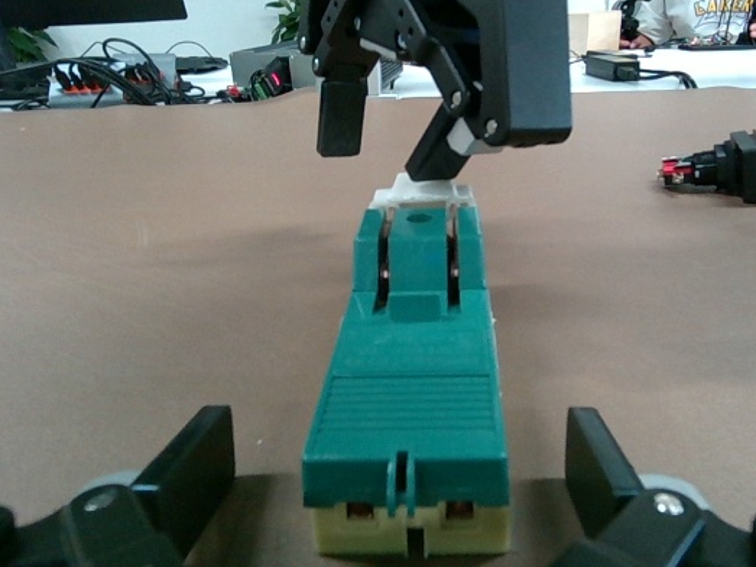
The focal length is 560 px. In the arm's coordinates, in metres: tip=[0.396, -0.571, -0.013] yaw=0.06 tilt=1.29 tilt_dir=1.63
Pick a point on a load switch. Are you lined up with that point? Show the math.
Load switch: pixel (406, 408)
Going straight down, the gripper lands at: (400, 438)
Offset right in the picture ≈ 0.004 m
Offset up in the picture ≈ -0.027 m, ignoring height (the point only appears above the landing spot because of the viewpoint)
Picture right, in the arm's axes = (cos(yaw), sin(yaw)) = (cos(0.06), sin(0.06)) = (0.998, 0.060)
Picture up, in the arm's axes = (-sin(yaw), cos(yaw)) = (-0.060, 0.998)
Move = offset right * picture right + offset up * picture up = 0.004 * (0.998, 0.060) + (-0.027) * (-0.060, 0.998) = (0.006, -0.027) m
Goal = tip + move = (0.396, -0.571) + (0.006, -0.027) = (0.402, -0.598) m
Length of the move = sqrt(0.006^2 + (-0.027)^2) = 0.028 m
Lined up (within 0.02 m)? 0.028 >= 0.02, so no
